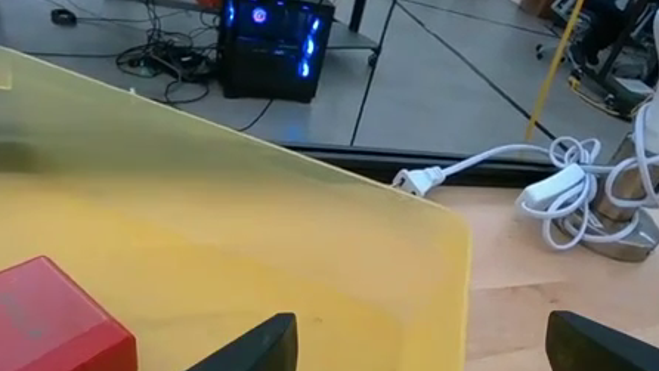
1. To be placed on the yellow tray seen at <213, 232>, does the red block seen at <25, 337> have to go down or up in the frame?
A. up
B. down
A. up
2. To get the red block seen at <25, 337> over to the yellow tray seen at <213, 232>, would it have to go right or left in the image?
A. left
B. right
B. right
